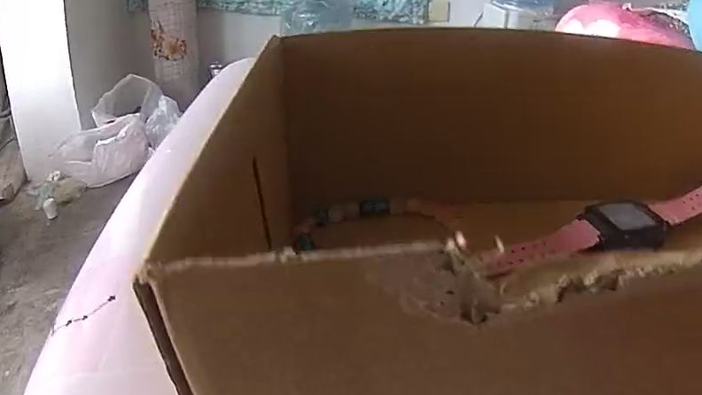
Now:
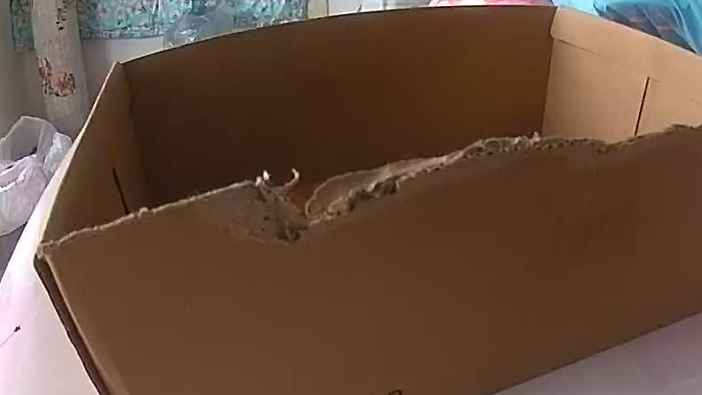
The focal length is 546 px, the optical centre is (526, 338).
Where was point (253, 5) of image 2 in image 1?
out of view
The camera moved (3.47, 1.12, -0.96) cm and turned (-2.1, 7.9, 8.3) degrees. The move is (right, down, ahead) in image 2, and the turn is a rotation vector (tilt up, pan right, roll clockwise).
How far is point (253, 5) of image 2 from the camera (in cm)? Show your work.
Match in image 1: out of view, so can't triangulate
Estimated depth ≈ 159.2 cm
